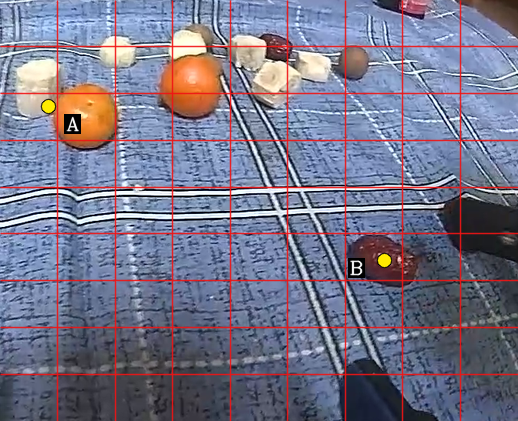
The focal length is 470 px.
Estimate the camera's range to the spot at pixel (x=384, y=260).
Approximately 189 millimeters.
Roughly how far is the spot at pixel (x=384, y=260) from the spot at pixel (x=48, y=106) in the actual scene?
Roughly 185 millimeters in a straight line.
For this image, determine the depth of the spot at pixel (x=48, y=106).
It's 231 millimeters away.
